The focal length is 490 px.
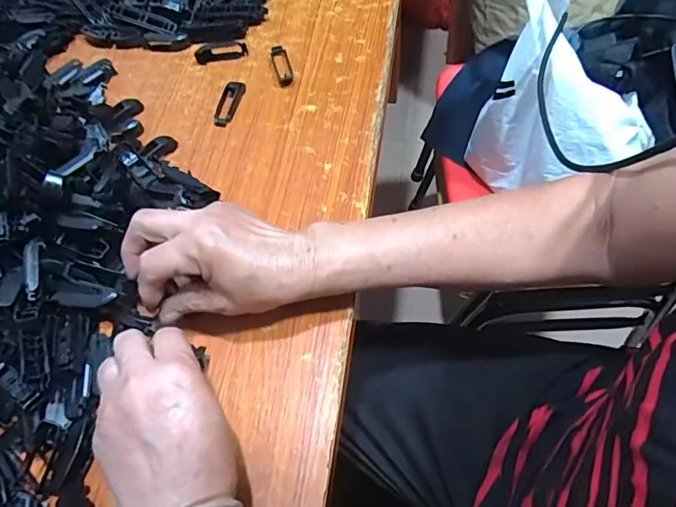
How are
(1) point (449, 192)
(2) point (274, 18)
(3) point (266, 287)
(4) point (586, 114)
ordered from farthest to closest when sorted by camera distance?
(1) point (449, 192), (2) point (274, 18), (4) point (586, 114), (3) point (266, 287)

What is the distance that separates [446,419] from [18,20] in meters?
0.617

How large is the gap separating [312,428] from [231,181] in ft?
0.770

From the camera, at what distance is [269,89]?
511 millimetres

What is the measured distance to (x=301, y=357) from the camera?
0.374 metres

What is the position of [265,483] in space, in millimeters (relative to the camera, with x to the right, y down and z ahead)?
(-50, 157, 337)

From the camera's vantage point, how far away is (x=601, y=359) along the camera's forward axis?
42.0 centimetres

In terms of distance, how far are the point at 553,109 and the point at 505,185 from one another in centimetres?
14.0

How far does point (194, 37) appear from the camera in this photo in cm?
54.6

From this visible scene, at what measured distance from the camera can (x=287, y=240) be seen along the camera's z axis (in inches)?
13.71

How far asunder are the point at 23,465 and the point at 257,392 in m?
0.171

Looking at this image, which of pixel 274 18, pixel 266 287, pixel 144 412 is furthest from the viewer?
pixel 274 18

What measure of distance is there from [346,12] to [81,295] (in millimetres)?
405

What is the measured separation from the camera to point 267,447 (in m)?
0.348

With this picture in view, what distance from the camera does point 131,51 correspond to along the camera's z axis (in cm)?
55.8

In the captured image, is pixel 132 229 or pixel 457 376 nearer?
pixel 132 229

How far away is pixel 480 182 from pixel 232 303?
16.87 inches

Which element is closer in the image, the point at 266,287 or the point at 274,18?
the point at 266,287

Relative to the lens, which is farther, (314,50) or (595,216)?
(314,50)

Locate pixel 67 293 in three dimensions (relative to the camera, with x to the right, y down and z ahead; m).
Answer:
(-0.208, 0.030, 0.380)

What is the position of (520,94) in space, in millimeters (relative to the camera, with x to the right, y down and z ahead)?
(195, -169, 527)

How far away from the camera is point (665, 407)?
23.9 cm

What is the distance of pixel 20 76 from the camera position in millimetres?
505
